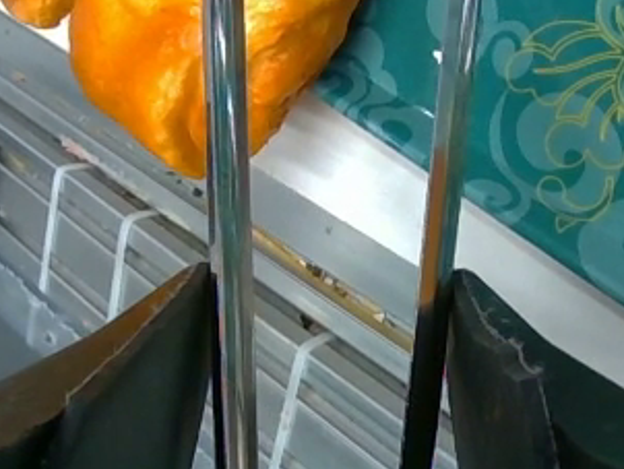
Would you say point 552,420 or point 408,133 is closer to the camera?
point 552,420

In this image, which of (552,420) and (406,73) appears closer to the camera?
(552,420)

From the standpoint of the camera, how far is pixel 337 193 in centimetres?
25.0

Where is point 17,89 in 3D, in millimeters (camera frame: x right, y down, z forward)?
(-137, -68, 383)

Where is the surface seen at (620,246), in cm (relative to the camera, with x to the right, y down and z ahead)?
(7.3, 0.3, 18.7)

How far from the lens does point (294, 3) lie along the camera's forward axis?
0.197 meters

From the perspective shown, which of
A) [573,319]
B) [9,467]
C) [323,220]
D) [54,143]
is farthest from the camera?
[54,143]

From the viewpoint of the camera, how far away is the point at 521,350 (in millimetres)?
103

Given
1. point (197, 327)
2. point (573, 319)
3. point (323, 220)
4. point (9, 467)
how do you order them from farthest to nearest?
1. point (323, 220)
2. point (573, 319)
3. point (197, 327)
4. point (9, 467)

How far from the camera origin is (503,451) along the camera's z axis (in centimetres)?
9.2

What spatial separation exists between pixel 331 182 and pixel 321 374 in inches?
2.62

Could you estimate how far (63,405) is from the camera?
86 millimetres

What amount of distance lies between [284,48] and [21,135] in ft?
0.725

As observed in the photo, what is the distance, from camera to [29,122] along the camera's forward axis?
382mm

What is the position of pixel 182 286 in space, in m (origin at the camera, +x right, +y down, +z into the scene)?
(-0.021, 0.008, 0.133)

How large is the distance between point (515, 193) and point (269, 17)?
2.98 inches

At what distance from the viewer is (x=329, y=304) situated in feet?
0.881

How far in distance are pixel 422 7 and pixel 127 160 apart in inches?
6.42

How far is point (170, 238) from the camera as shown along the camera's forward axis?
32.2 cm

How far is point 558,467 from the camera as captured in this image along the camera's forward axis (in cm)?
6.9

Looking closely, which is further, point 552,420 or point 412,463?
point 412,463

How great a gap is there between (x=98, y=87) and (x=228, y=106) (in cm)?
9.6

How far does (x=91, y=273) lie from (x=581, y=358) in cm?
22.2
